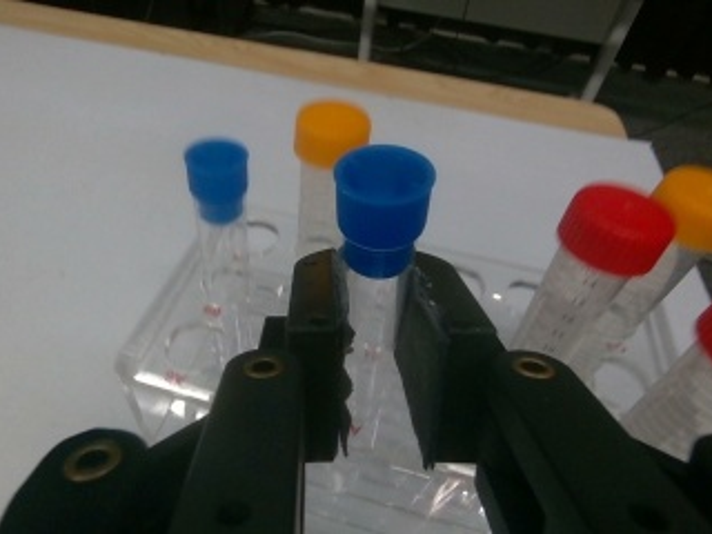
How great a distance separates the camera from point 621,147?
37.1 centimetres

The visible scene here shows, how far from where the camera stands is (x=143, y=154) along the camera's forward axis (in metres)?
0.309

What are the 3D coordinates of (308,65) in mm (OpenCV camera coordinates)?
(-46, -192, 457)

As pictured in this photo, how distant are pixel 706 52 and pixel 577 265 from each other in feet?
7.320

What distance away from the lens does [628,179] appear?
344mm

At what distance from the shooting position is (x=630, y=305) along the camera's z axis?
0.478 feet

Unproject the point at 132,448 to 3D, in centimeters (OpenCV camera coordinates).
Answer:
(-2.8, 2.3, 5.8)

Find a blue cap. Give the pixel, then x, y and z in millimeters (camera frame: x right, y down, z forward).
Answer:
(383, 210), at (4, -8, 71)

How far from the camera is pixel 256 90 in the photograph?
1.246ft

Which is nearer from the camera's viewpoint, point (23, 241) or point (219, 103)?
point (23, 241)

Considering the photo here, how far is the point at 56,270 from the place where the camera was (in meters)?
0.236

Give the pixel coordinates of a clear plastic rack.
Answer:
(185, 334)

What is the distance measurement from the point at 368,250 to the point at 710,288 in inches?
53.41

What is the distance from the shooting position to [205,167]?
119mm

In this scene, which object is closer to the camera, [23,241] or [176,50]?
[23,241]

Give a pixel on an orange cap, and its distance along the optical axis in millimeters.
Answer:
(330, 134), 127 millimeters

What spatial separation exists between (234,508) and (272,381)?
22 mm

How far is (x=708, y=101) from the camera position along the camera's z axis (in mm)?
1836

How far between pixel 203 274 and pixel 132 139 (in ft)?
0.709

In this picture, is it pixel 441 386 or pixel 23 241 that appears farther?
pixel 23 241
